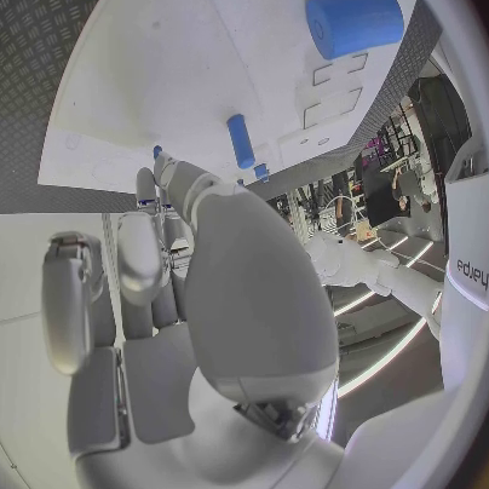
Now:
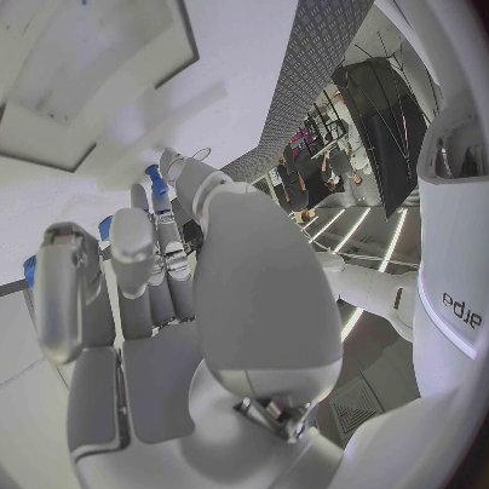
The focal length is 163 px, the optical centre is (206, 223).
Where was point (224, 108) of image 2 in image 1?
[342, 119]
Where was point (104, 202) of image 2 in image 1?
[271, 151]
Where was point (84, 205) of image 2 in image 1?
[264, 148]
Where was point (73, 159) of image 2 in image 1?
[307, 123]
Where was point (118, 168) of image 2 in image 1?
[294, 134]
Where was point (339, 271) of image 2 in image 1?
[394, 267]
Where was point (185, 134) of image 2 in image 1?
[324, 128]
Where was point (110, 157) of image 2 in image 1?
[298, 128]
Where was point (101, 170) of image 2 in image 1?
[290, 132]
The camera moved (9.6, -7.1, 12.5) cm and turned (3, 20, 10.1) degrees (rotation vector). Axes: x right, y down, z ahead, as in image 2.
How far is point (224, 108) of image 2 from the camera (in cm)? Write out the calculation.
Same point in image 1: (342, 119)
Lens distortion: too large to triangulate
Estimated depth ≈ 11.4 cm
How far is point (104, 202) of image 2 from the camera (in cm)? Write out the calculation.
Same point in image 1: (271, 151)
Lens distortion: too large to triangulate
Estimated depth ≈ 13.7 cm
